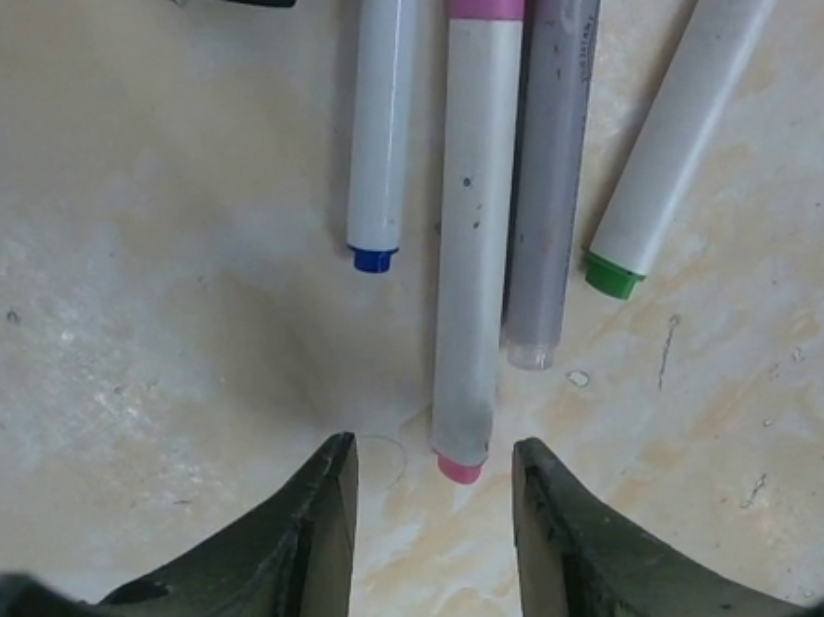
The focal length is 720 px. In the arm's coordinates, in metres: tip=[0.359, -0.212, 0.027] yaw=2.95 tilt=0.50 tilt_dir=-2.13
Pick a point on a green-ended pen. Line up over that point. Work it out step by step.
Green-ended pen: at (693, 106)
Where the gripper would land: (433, 443)
Offset right in the picture ≈ 0.048 m
Offset up in the picture ≈ 0.067 m
Picture right, in the arm's axes = (cos(yaw), sin(yaw)) = (cos(2.95), sin(2.95)) = (-0.982, 0.190)
Picture up, in the arm's axes = (-sin(yaw), cos(yaw)) = (-0.190, -0.982)
Move = offset right · picture right + offset up · picture up = 0.048 · (-0.982, 0.190) + 0.067 · (-0.190, -0.982) = (-0.060, -0.057) m
Target = tip + move = (0.359, -0.212) + (-0.060, -0.057) = (0.299, -0.269) m
Distance to move = √((-0.060)² + (-0.057)²) = 0.083 m
Lined up before moving (within 0.02 m)? 0.083 ≥ 0.02, so no
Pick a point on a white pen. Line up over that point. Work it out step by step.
White pen: at (468, 290)
Where the gripper would land: (433, 443)
Offset right in the picture ≈ 0.007 m
Offset up in the picture ≈ 0.034 m
Picture right, in the arm's axes = (cos(yaw), sin(yaw)) = (cos(2.95), sin(2.95)) = (-0.982, 0.190)
Picture up, in the arm's axes = (-sin(yaw), cos(yaw)) = (-0.190, -0.982)
Move = offset right · picture right + offset up · picture up = 0.007 · (-0.982, 0.190) + 0.034 · (-0.190, -0.982) = (-0.013, -0.032) m
Target = tip + move = (0.359, -0.212) + (-0.013, -0.032) = (0.346, -0.244) m
Distance to move = √((-0.013)² + (-0.032)²) = 0.035 m
Lined up before moving (within 0.02 m)? 0.035 ≥ 0.02, so no
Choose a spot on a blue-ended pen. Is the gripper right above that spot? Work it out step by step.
Blue-ended pen: at (383, 87)
Where the gripper would land: (433, 443)
Offset right in the picture ≈ -0.009 m
Offset up in the picture ≈ 0.072 m
Picture right, in the arm's axes = (cos(yaw), sin(yaw)) = (cos(2.95), sin(2.95)) = (-0.982, 0.190)
Picture up, in the arm's axes = (-sin(yaw), cos(yaw)) = (-0.190, -0.982)
Move = offset right · picture right + offset up · picture up = -0.009 · (-0.982, 0.190) + 0.072 · (-0.190, -0.982) = (-0.005, -0.072) m
Target = tip + move = (0.359, -0.212) + (-0.005, -0.072) = (0.354, -0.284) m
Distance to move = √((-0.005)² + (-0.072)²) = 0.072 m
Lined up (within 0.02 m)? 0.072 ≥ 0.02, so no
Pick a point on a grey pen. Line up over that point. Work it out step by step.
Grey pen: at (555, 143)
Where the gripper would land: (433, 443)
Offset right in the picture ≈ 0.022 m
Offset up in the picture ≈ 0.062 m
Picture right, in the arm's axes = (cos(yaw), sin(yaw)) = (cos(2.95), sin(2.95)) = (-0.982, 0.190)
Picture up, in the arm's axes = (-sin(yaw), cos(yaw)) = (-0.190, -0.982)
Move = offset right · picture right + offset up · picture up = 0.022 · (-0.982, 0.190) + 0.062 · (-0.190, -0.982) = (-0.033, -0.057) m
Target = tip + move = (0.359, -0.212) + (-0.033, -0.057) = (0.326, -0.269) m
Distance to move = √((-0.033)² + (-0.057)²) = 0.066 m
Lined up before moving (within 0.02 m)? 0.066 ≥ 0.02, so no
